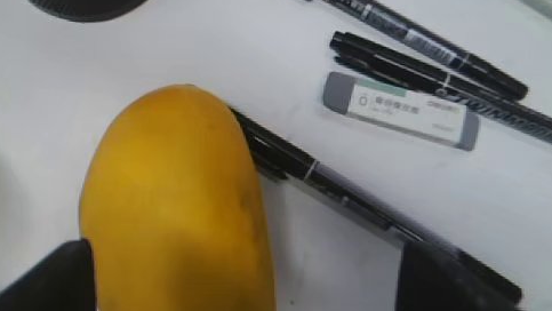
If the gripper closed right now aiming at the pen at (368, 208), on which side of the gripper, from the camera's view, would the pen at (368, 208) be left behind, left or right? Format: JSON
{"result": "right"}
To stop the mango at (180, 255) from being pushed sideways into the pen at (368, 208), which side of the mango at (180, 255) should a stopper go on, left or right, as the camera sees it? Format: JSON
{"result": "right"}
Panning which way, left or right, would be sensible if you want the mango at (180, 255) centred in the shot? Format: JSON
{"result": "left"}
